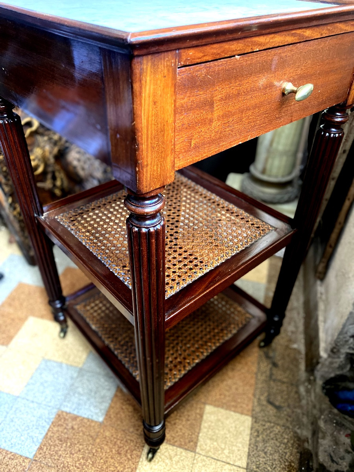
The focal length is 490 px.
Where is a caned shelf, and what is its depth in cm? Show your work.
Location: (191, 239)
Edges: (54, 239), (290, 237)
Size in the image = sqrt((290 - 54)^2 + (239 - 237)^2) = 236 px
Physical size ≈ 49.6 cm
Depth = focal length * physical size / size in the image = 490 * 49.6 / 236 = 103.0 cm
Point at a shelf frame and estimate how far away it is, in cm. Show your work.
Location: (198, 285)
Edges: (61, 249), (290, 240)
Size in the image = sqrt((290 - 61)^2 + (249 - 240)^2) = 229 px
Physical size ≈ 45.9 cm
Depth = focal length * physical size / size in the image = 490 * 45.9 / 229 = 98.2 cm
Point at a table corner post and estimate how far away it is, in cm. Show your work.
Location: (149, 306)
Edges: (145, 194), (151, 458)
Size in the image = sqrt((151 - 145)^2 + (458 - 194)^2) = 264 px
Physical size ≈ 44.1 cm
Depth = focal length * physical size / size in the image = 490 * 44.1 / 264 = 81.9 cm
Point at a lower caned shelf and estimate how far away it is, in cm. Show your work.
Location: (181, 340)
Edges: (83, 333), (253, 337)
Size in the image = sqrt((253 - 83)^2 + (337 - 333)^2) = 170 px
Physical size ≈ 43.1 cm
Depth = focal length * physical size / size in the image = 490 * 43.1 / 170 = 124.2 cm
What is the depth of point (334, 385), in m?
1.186
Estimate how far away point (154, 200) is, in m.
0.706
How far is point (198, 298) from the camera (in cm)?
88.6
